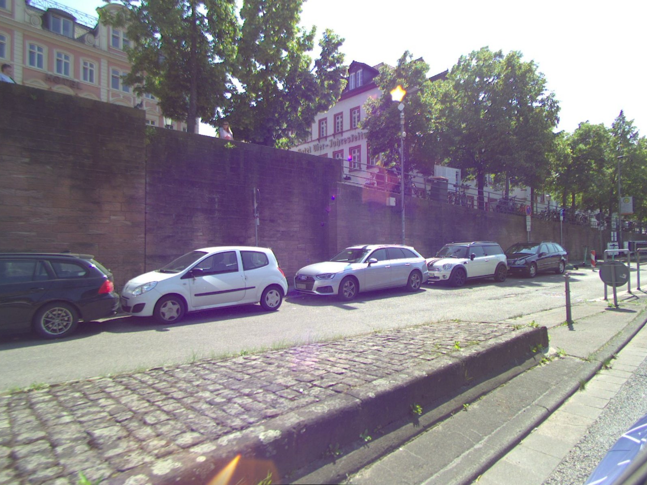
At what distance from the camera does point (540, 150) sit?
22.3 metres

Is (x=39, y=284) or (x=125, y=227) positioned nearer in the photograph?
(x=39, y=284)

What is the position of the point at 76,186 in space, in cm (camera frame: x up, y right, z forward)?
(133, -607, 969)

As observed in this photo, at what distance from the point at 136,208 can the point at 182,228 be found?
1.31m

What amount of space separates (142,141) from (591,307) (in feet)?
38.5

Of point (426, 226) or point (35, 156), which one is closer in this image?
point (35, 156)

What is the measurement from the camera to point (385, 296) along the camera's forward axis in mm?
11503

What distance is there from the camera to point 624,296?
11.2 metres

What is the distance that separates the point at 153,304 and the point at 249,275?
6.95 feet

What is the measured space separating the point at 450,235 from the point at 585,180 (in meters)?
16.2

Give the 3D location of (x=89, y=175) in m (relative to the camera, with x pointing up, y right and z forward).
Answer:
(1.61, -5.86, 9.87)

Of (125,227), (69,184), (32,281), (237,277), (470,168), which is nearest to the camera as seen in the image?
(32,281)

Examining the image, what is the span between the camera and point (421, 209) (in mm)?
16990

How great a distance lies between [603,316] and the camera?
315 inches

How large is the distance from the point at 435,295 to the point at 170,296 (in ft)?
24.4

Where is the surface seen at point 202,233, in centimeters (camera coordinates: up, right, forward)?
(26, -354, 1168)

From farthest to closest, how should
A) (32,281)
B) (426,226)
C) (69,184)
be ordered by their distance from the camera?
(426,226) → (69,184) → (32,281)

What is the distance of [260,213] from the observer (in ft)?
42.4

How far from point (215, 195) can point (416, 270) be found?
21.9ft

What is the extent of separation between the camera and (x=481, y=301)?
1058 cm

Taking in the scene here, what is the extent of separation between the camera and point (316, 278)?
34.8 feet

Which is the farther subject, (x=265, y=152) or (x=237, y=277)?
(x=265, y=152)

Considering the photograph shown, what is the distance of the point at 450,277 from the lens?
44.2 ft
